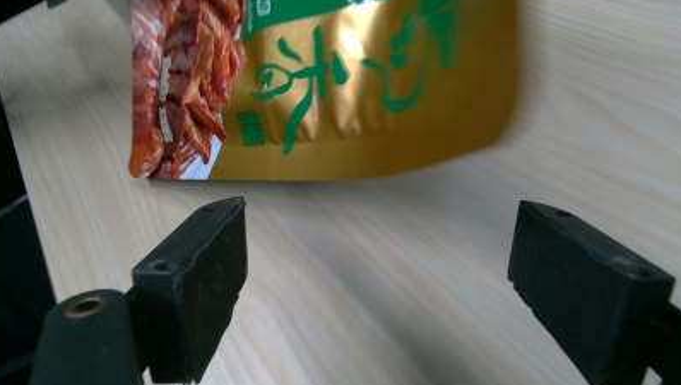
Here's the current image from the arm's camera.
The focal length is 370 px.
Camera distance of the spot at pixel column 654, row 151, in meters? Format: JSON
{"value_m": 0.154}
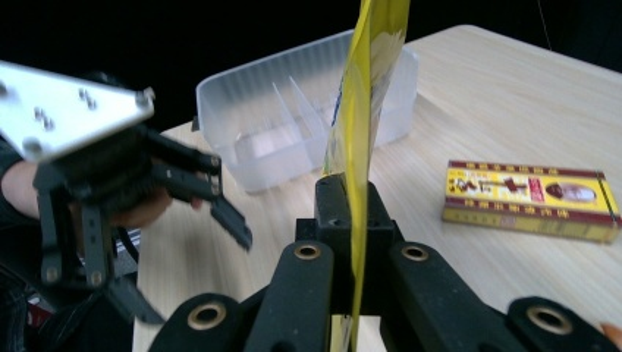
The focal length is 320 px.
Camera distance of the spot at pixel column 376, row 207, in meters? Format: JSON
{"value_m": 0.083}
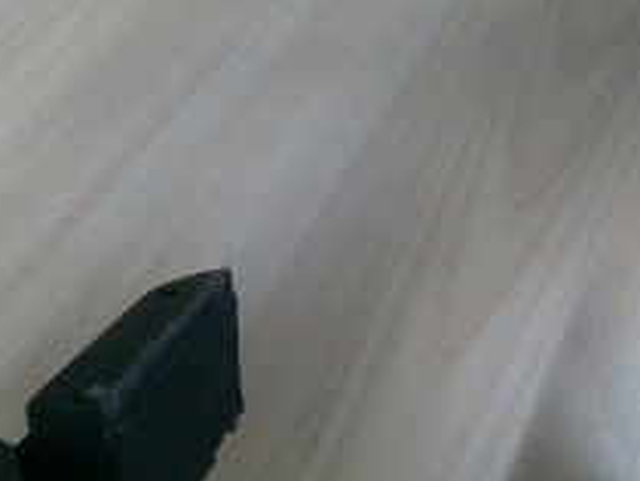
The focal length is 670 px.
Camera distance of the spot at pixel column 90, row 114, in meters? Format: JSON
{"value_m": 0.162}
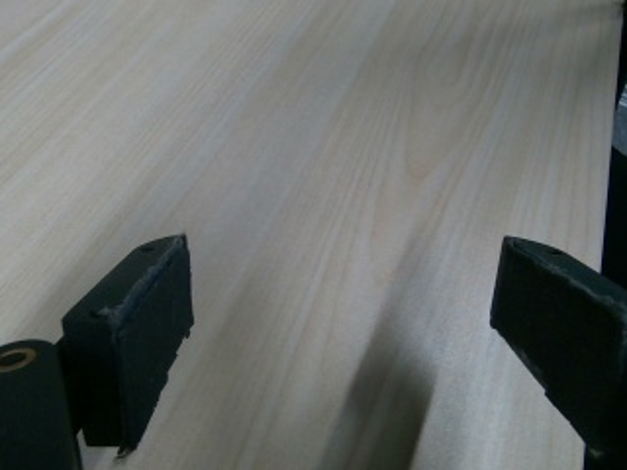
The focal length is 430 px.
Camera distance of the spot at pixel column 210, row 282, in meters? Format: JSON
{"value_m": 0.127}
